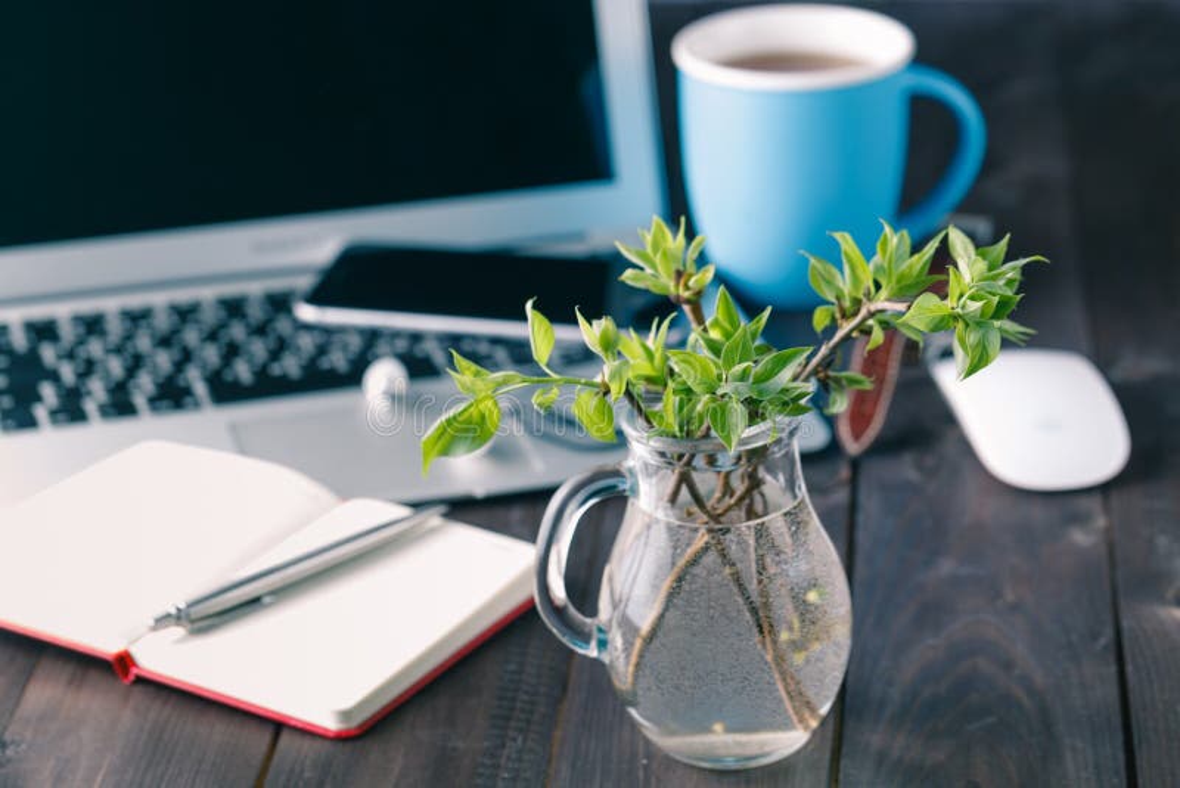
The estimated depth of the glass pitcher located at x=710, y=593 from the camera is 23.9 in.
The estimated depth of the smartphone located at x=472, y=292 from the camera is 32.8 in.
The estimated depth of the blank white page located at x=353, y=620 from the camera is 27.0 in.
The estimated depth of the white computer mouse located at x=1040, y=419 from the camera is 29.9 in.
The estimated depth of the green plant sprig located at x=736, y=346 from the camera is 22.4 in.
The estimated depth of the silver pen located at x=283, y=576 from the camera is 27.4 in.
